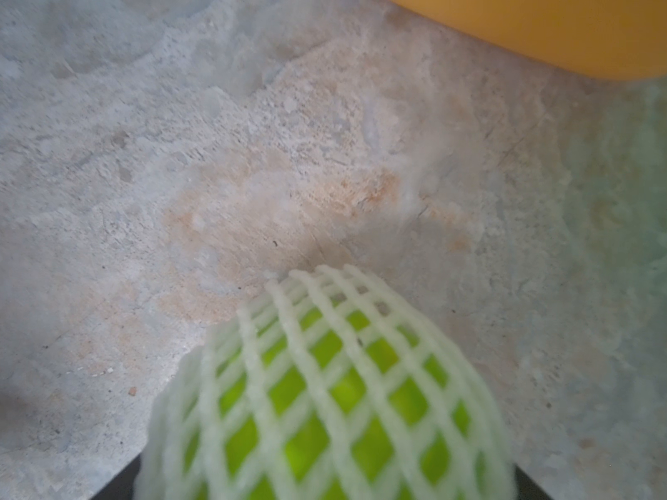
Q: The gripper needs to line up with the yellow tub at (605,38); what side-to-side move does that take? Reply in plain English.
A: 3.1 inches to the right or so.
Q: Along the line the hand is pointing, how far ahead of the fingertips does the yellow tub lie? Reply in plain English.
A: 1.3 inches in the pointing direction.
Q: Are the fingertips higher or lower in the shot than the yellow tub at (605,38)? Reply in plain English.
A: In the shot, the fingertips appear lower than the yellow tub at (605,38).
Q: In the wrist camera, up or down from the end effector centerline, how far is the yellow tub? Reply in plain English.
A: It's 4.1 inches up.
